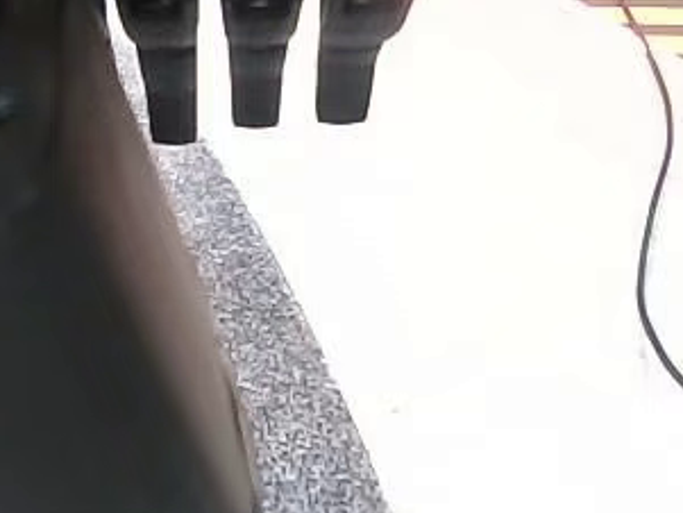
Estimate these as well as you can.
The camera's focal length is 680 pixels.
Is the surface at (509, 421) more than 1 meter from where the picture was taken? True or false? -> false
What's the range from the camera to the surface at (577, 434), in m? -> about 0.607 meters
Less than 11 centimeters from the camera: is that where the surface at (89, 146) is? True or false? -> true
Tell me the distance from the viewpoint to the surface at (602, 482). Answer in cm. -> about 59.0 centimeters
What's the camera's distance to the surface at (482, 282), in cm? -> about 66.8 centimeters
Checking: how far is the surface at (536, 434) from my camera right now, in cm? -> about 60.1 centimeters
